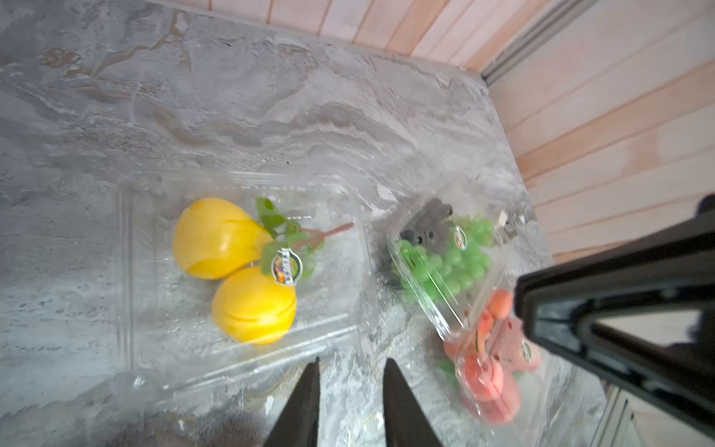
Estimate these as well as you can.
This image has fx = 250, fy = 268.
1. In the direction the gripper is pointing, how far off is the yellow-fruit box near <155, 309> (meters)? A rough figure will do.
Approx. 0.08 m
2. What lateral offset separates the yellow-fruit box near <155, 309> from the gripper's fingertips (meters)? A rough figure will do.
Left by 0.15 m
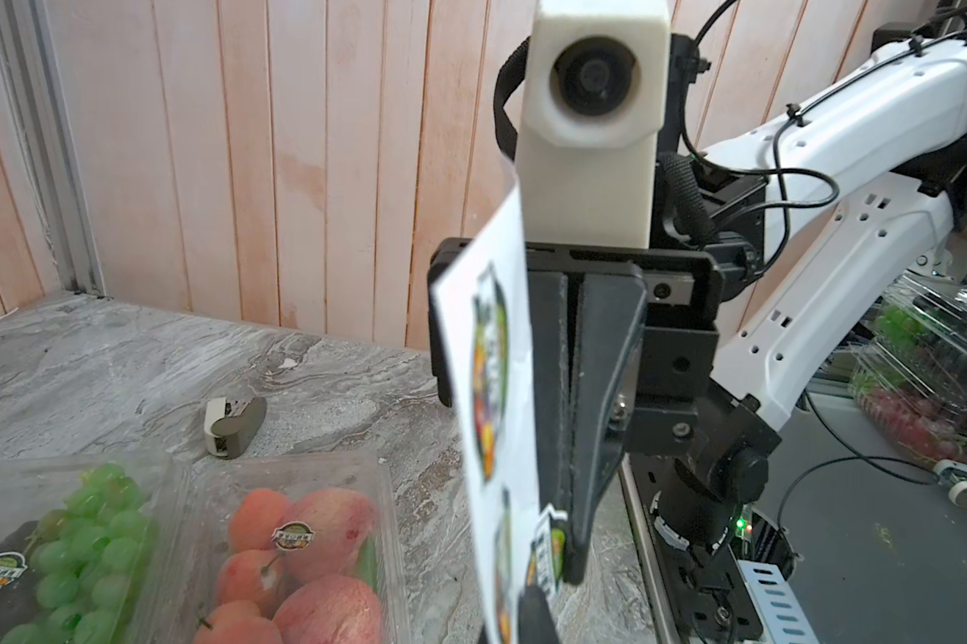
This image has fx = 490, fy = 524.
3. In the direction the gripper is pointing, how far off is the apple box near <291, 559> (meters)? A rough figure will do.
Approx. 0.15 m
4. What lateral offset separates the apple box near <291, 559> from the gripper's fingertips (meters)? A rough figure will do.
Left by 0.14 m
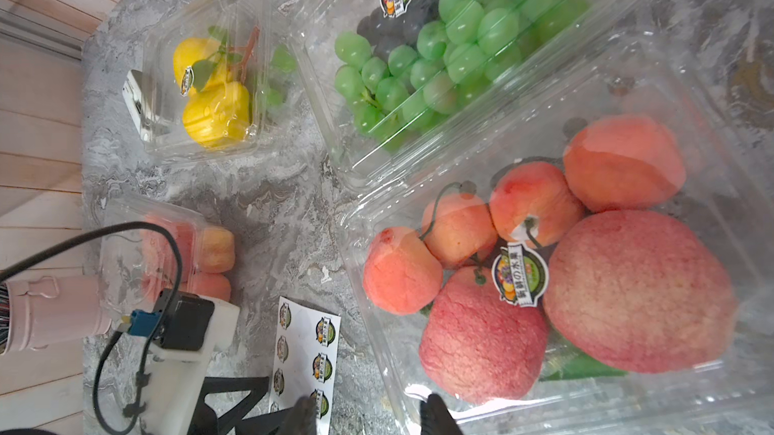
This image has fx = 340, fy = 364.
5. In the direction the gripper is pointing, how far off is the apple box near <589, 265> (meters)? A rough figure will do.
Approx. 0.05 m
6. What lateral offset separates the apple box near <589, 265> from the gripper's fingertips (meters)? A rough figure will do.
Right by 0.08 m
